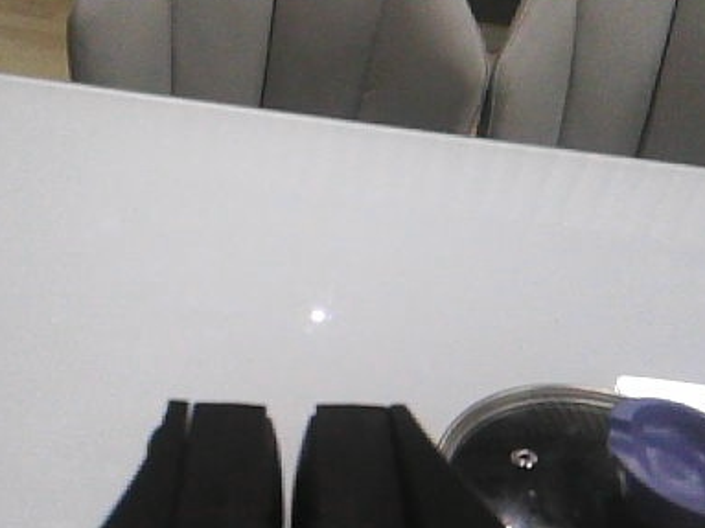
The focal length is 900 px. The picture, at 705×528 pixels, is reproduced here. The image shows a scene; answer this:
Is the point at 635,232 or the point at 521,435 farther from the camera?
the point at 635,232

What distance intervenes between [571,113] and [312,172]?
0.517m

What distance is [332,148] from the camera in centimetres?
82.7

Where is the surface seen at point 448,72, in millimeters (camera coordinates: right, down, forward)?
(111, -224, 1065)

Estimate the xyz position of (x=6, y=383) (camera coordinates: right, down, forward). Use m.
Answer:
(-0.195, 0.068, 0.499)

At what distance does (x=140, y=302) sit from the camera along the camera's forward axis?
0.584 meters

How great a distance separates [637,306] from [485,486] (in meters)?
0.341

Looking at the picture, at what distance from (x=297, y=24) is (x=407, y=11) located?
140 millimetres

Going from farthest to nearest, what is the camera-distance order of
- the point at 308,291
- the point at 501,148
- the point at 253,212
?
the point at 501,148 → the point at 253,212 → the point at 308,291

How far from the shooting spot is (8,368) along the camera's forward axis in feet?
1.671

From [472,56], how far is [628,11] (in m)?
0.240

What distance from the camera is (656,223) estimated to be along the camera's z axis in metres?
0.815

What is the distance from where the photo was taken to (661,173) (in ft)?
2.969

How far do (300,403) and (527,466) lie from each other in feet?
0.540

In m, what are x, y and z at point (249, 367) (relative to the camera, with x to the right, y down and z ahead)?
(-0.063, 0.063, 0.551)

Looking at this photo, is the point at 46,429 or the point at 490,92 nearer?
the point at 46,429

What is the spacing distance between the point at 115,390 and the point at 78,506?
0.086 m

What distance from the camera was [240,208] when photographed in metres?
0.706

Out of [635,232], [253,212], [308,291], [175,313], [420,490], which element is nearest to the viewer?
[420,490]

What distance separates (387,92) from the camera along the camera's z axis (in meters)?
1.109

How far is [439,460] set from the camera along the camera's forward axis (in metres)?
0.099

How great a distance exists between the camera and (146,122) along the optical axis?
80.0 cm

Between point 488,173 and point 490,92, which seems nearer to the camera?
point 488,173
